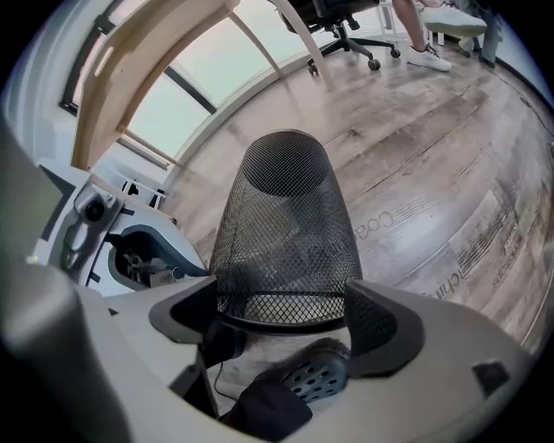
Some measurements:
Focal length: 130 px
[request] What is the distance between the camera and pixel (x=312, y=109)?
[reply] 45.5 centimetres.
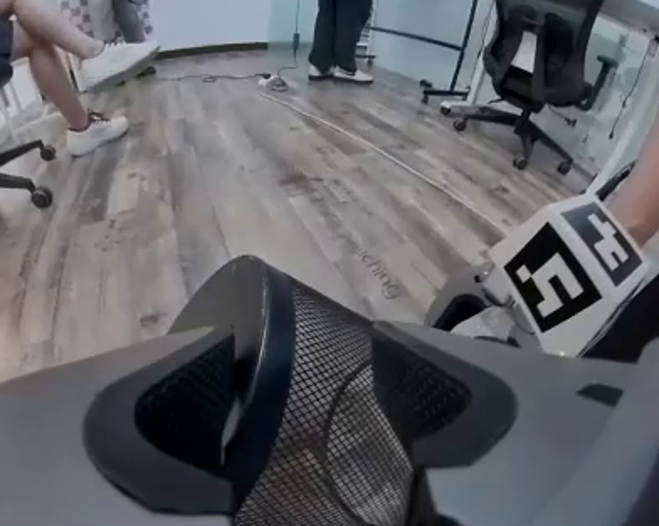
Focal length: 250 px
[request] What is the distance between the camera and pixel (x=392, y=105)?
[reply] 129.7 centimetres.
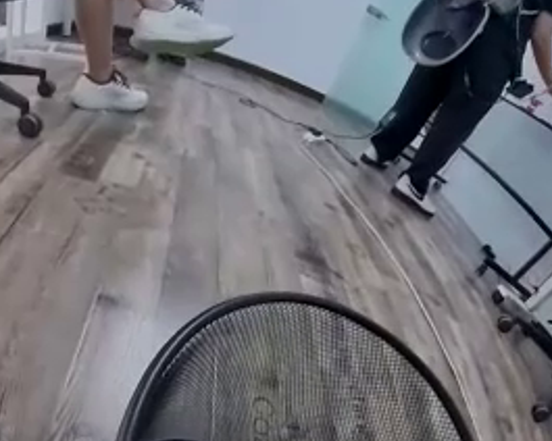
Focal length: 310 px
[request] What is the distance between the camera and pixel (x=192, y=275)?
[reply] 55.4 centimetres.
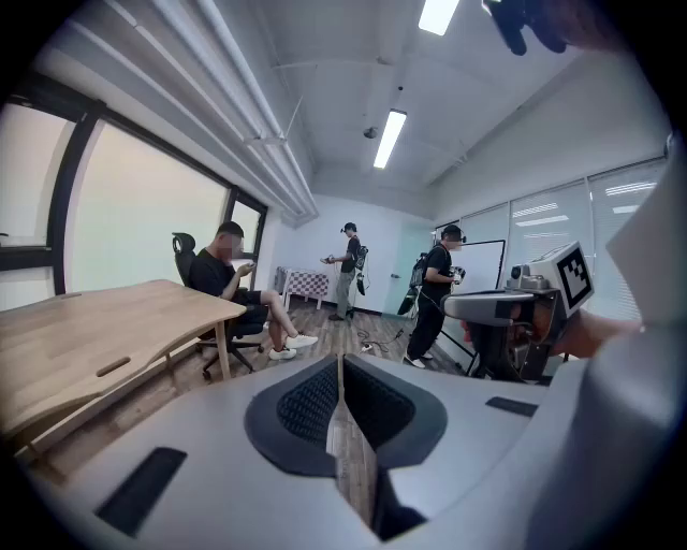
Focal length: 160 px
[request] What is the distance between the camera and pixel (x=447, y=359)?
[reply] 204.0 centimetres.
